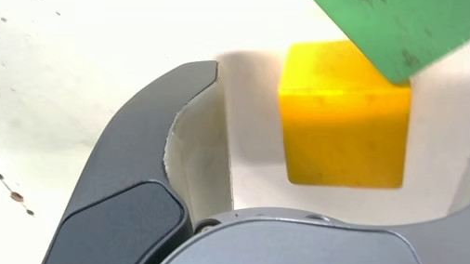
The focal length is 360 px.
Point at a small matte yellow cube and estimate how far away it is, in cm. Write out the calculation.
Position in the image: (345, 114)
Edges: (280, 110), (408, 116)
Apparent size = √((408 − 280)² + (116 − 110)²) = 128 px
True size ≈ 3.9 cm
Depth = focal length × true size ÷ apparent size = 360 × 3.9 ÷ 128 = 11.0 cm
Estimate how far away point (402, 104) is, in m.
0.108
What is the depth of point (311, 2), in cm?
13.9
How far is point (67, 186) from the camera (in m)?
0.242
